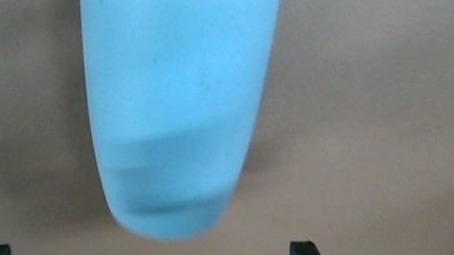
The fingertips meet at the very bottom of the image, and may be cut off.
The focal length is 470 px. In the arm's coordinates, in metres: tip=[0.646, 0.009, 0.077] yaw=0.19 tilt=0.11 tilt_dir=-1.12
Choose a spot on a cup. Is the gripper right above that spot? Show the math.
Cup: pixel (178, 37)
Going straight down, the gripper lands at: (153, 216)
Gap right in the picture ≈ 0.010 m
Gap up in the picture ≈ 0.072 m
Picture right, in the arm's axes = (cos(yaw), sin(yaw)) = (cos(0.19), sin(0.19)) = (0.982, 0.189)
Picture up, in the arm's axes = (-sin(yaw), cos(yaw)) = (-0.189, 0.982)
Move = gap right * picture right + gap up * picture up = 0.010 * (0.982, 0.189) + 0.072 * (-0.189, 0.982) = (-0.004, 0.073) m
Target = tip + move = (0.646, 0.009) + (-0.004, 0.073) = (0.642, 0.082) m
Length of the move = sqrt((-0.004)^2 + 0.073^2) = 0.073 m
Lined up (within 0.02 m)? 0.073 >= 0.02, so no
